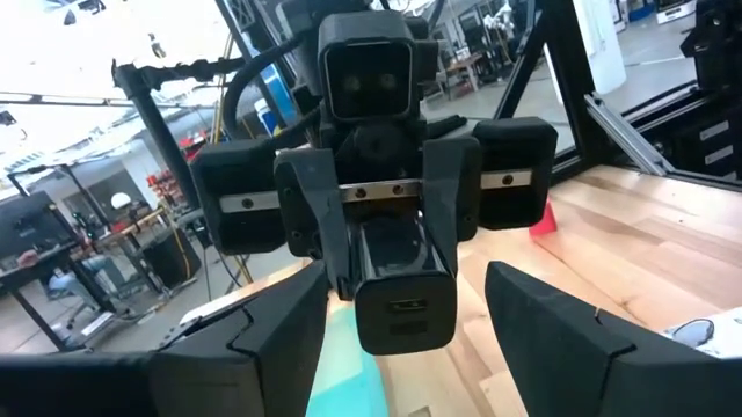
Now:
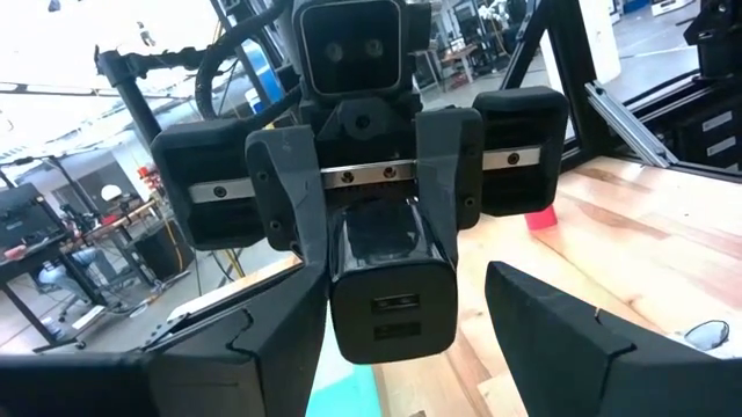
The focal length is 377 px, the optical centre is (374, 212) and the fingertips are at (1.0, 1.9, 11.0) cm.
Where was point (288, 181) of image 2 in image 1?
[312, 197]
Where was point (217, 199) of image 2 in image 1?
[244, 210]
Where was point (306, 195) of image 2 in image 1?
[328, 210]
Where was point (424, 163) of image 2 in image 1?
[430, 184]
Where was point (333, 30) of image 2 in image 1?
[352, 66]
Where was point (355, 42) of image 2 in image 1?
[371, 75]
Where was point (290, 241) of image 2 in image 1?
[308, 249]
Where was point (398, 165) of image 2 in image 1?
[405, 183]
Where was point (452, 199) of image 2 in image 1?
[453, 216]
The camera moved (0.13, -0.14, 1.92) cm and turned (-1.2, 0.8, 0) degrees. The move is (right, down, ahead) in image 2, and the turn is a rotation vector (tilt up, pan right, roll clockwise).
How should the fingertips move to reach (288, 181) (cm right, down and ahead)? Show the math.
Match in image 1: (312, 197)
Lens distortion: small, but the parallax is too slight for a reliable depth
Depth by eye ≈ 14.4 cm
Right of the camera = (x - centre x) × depth / focal length = (288 - 374) × 14.4 / 377 = -3.3 cm
Down from the camera = (y - centre y) × depth / focal length = (181 - 212) × 14.4 / 377 = -1.2 cm
Offset = (right, down, depth) - fingertips = (-3.3, -1.2, 14.4) - (1.0, 1.9, 11.0) = (-4.3, -3.1, 3.4) cm
Would closing now pinch that exact spot? no
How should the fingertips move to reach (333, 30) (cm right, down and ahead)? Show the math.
Match in image 1: (352, 66)
Lens distortion: small, but the parallax is too slight for a reliable depth
Depth by eye ≈ 16.4 cm
Right of the camera = (x - centre x) × depth / focal length = (333 - 374) × 16.4 / 377 = -1.8 cm
Down from the camera = (y - centre y) × depth / focal length = (30 - 212) × 16.4 / 377 = -7.9 cm
Offset = (right, down, depth) - fingertips = (-1.8, -7.9, 16.4) - (1.0, 1.9, 11.0) = (-2.8, -9.8, 5.4) cm
Would closing now pinch that exact spot? no
